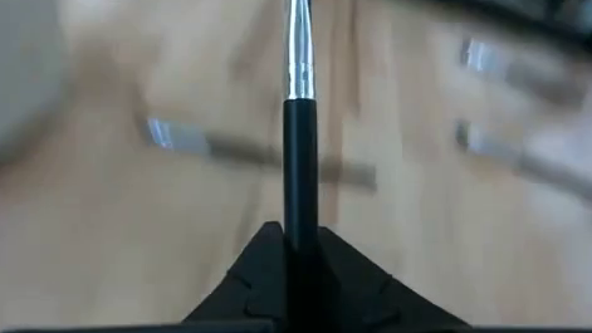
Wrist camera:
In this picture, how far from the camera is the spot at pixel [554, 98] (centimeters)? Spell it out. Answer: Forty-two centimetres.
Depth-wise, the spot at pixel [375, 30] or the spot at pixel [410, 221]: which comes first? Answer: The spot at pixel [410, 221].
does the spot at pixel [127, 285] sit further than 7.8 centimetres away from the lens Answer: Yep.
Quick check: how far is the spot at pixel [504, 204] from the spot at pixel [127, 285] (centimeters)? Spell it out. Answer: Twenty-four centimetres.
